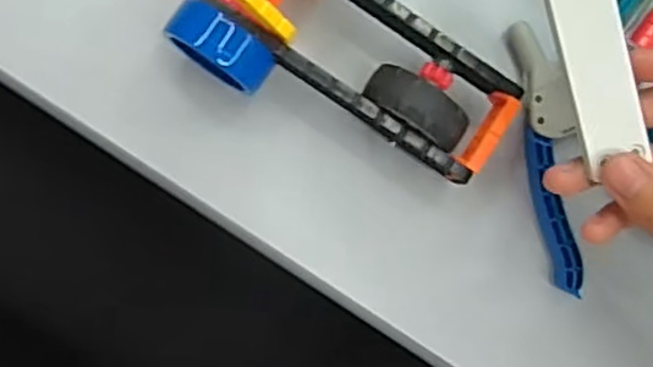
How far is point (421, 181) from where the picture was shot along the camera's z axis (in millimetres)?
377

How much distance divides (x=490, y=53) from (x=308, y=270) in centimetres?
14.0

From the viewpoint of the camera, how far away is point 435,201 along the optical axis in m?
0.38

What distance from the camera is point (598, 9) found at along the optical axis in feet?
0.92

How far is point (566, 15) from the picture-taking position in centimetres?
28.1

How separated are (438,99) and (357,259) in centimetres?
9.3

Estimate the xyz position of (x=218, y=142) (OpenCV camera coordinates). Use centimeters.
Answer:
(-5.2, -2.0, 37.6)

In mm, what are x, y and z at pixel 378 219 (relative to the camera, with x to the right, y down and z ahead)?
(26, 17, 379)

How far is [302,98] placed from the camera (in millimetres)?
377

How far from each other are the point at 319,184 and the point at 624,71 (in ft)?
0.50

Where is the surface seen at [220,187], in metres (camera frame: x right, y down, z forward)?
(-0.051, 0.002, 0.377)

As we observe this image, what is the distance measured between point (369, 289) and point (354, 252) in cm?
1.9

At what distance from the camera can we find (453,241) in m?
0.38

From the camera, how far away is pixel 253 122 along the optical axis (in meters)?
0.38

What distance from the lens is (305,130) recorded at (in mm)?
377

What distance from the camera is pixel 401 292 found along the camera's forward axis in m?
0.38
